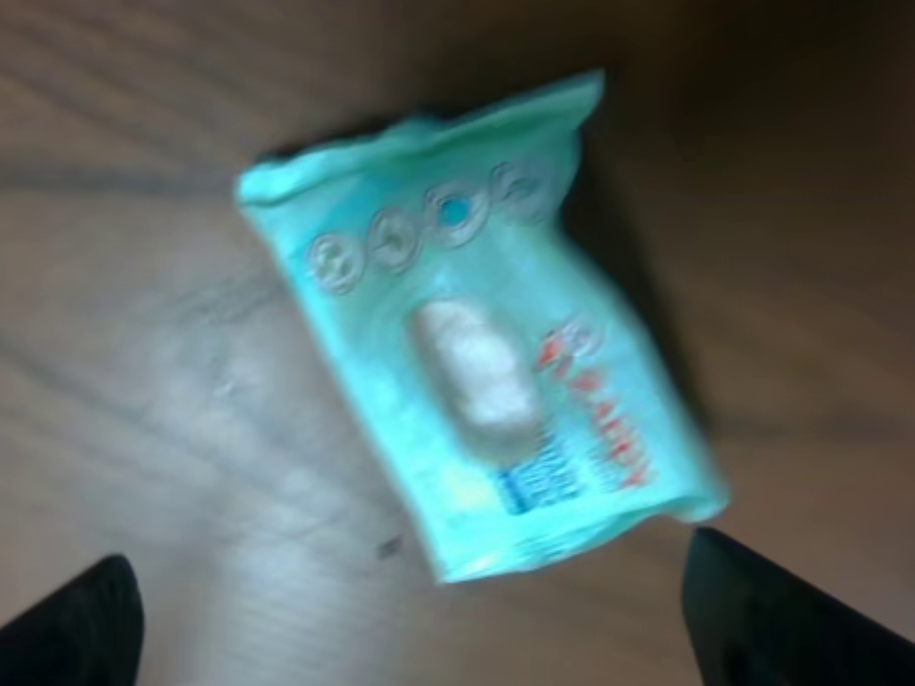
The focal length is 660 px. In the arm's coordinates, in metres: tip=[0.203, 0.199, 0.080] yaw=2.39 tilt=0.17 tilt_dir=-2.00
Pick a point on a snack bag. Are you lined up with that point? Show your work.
Snack bag: pixel (488, 351)
Where the gripper would land: (411, 430)
Offset right in the image ≈ 0.018 m
Offset up in the image ≈ 0.021 m
Image right, in the arm's axes = (cos(yaw), sin(yaw)) = (cos(2.39), sin(2.39)) = (-0.731, 0.683)
Image up, in the arm's axes = (-sin(yaw), cos(yaw)) = (-0.683, -0.731)
Move = offset right × image right + offset up × image up = 0.018 × (-0.731, 0.683) + 0.021 × (-0.683, -0.731) = (-0.028, -0.003) m
Target = tip + move = (0.203, 0.199) + (-0.028, -0.003) = (0.175, 0.196) m
Length of the move = √((-0.028)² + (-0.003)²) = 0.028 m
Lined up (within 0.02 m)? 0.028 ≥ 0.02, so no
